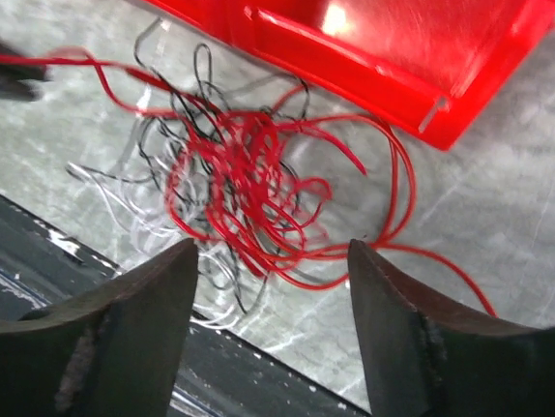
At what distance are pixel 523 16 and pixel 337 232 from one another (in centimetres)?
13.9

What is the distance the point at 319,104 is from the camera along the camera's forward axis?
0.702 ft

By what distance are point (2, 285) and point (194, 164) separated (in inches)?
8.62

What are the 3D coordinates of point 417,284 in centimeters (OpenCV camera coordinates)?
(3.5, 1.9, 9.6)

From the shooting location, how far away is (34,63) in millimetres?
127

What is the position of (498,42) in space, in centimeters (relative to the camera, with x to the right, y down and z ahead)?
(7.4, -5.5, 12.3)

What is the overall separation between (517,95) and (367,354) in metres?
0.149

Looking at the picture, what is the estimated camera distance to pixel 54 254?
304 millimetres

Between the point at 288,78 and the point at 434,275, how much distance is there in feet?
0.452

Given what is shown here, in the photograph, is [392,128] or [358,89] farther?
[392,128]

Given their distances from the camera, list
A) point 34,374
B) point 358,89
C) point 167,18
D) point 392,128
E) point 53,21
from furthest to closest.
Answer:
1. point 53,21
2. point 167,18
3. point 392,128
4. point 358,89
5. point 34,374

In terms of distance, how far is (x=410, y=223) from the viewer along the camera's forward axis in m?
0.208

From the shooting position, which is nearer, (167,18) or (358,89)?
(358,89)

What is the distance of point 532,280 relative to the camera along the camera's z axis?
19.2 centimetres

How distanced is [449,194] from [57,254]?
28.9 centimetres

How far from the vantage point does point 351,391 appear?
9.32 inches

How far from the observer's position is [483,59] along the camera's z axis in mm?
134

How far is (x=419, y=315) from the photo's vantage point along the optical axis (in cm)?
7.5

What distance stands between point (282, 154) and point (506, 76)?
0.410 ft

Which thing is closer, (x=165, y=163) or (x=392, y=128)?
(x=392, y=128)

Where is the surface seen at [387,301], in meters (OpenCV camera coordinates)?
(0.026, 0.022, 0.091)

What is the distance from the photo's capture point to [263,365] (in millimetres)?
255

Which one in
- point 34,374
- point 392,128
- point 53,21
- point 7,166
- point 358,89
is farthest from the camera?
point 7,166
